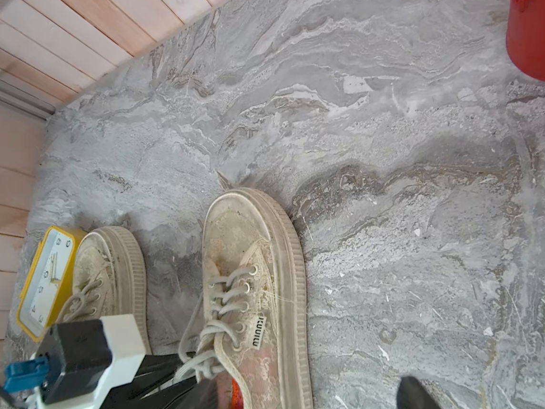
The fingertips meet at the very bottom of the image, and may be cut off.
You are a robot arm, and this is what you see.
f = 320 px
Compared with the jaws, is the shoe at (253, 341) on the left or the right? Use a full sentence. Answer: With respect to the fingers, the shoe at (253, 341) is located on the left.
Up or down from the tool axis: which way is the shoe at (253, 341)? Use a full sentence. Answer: In gripper coordinates, the vertical direction toward the shoe at (253, 341) is down.
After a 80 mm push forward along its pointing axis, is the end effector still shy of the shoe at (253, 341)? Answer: yes
